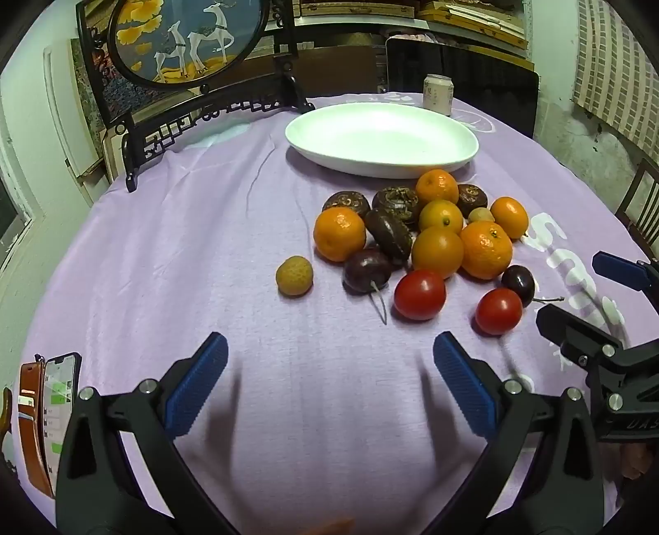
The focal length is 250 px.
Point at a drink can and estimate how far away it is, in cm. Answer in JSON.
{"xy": [439, 95], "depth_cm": 40.1}
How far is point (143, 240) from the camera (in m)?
0.220
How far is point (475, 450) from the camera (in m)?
0.089
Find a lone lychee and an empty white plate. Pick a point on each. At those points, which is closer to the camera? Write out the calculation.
Lone lychee: at (293, 275), depth ≈ 15.7 cm
Empty white plate: at (381, 138), depth ≈ 32.9 cm
Comparison: 15.7 < 32.9
Closer: lone lychee
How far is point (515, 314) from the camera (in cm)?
11.9
